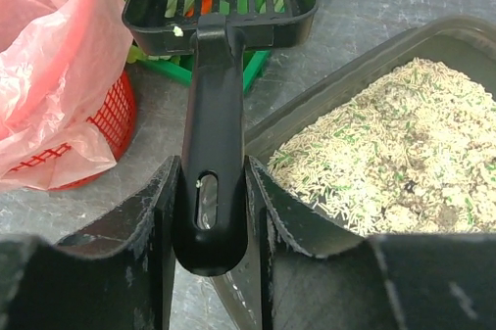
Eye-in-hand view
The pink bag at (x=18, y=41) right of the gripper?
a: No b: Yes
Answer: a
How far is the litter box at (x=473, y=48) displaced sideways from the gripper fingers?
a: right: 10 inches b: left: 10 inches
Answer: a
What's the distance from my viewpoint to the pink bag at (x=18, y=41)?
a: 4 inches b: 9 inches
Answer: b
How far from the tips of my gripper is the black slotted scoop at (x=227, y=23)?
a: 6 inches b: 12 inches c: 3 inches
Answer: c
